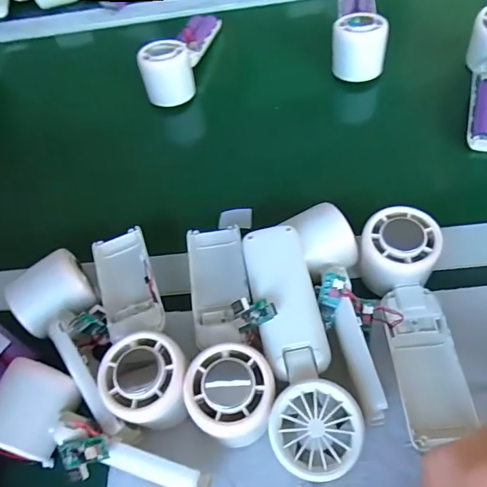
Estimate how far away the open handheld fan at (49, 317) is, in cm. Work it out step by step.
Endpoints: (23, 272), (124, 426)
True size ≈ 13.8 cm
Size in pixels = √((124 − 23)² + (426 − 272)²) = 184 px
Focal length ≈ 450 px
Distance from the camera = focal length × true size / size in pixels = 450 × 13.8 / 184 = 33.8 cm
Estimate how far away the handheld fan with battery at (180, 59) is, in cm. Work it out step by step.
Endpoints: (191, 17), (191, 99)
True size ≈ 9.8 cm
Size in pixels = 99 − 17 = 82 px
Distance from the camera = focal length × true size / size in pixels = 450 × 9.8 / 82 = 53.8 cm
